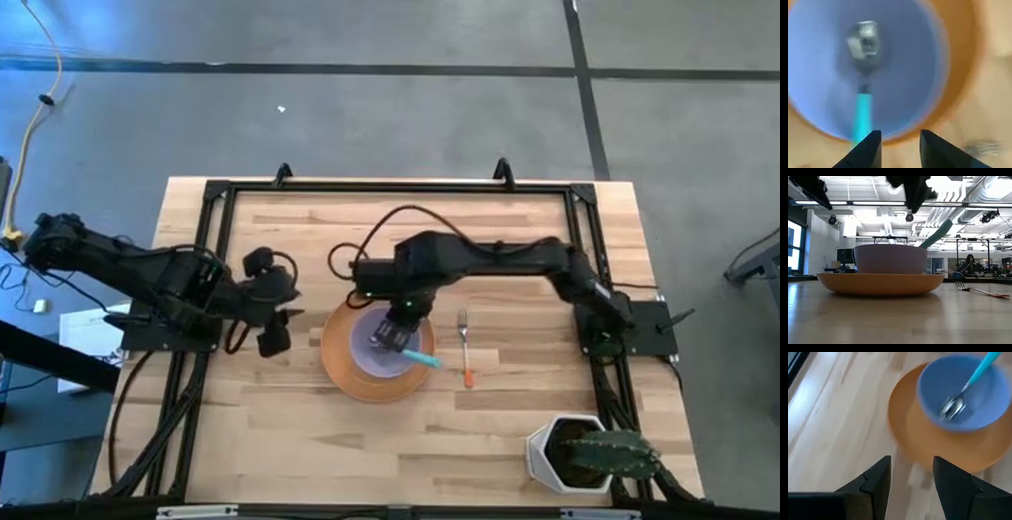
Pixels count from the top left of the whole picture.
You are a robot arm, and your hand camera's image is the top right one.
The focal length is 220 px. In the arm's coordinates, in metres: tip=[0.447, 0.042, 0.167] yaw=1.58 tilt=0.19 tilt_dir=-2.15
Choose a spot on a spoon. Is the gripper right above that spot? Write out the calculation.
Spoon: pixel (863, 46)
Where the gripper would land: (911, 88)
Gap right in the picture ≈ -0.054 m
Gap up in the picture ≈ 0.042 m
Picture right, in the arm's axes = (cos(yaw), sin(yaw)) = (cos(1.58), sin(1.58)) = (-0.009, 1.000)
Picture up, in the arm's axes = (-sin(yaw), cos(yaw)) = (-1.000, -0.009)
Move = gap right × picture right + gap up × picture up = -0.054 × (-0.009, 1.000) + 0.042 × (-1.000, -0.009) = (-0.042, -0.054) m
Goal = tip + move = (0.447, 0.042) + (-0.042, -0.054) = (0.405, -0.012) m
Distance to move = √((-0.042)² + (-0.054)²) = 0.068 m
Lined up (within 0.02 m)? 0.068 ≥ 0.02, so no
